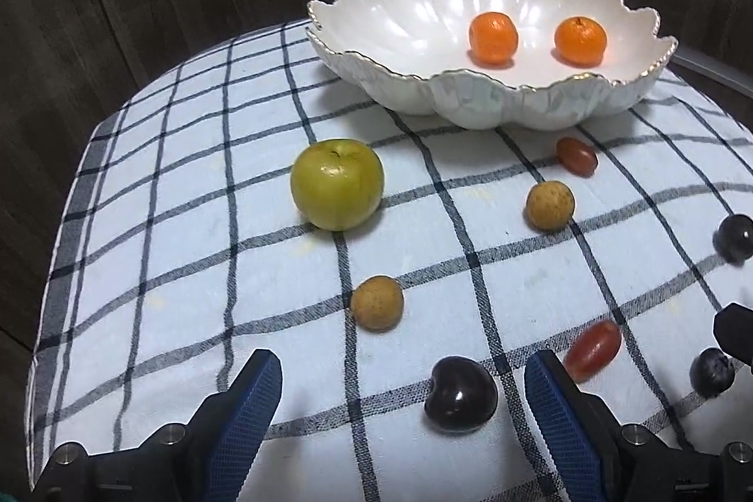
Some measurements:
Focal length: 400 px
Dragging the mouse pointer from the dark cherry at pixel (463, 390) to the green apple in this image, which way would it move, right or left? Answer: left
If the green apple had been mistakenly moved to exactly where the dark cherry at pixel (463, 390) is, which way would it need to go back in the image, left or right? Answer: left
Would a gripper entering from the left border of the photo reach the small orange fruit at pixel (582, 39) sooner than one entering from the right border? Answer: no
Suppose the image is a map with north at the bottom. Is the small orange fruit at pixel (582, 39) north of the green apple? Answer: no
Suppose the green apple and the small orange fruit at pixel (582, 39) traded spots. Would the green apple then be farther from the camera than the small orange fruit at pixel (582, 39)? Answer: yes
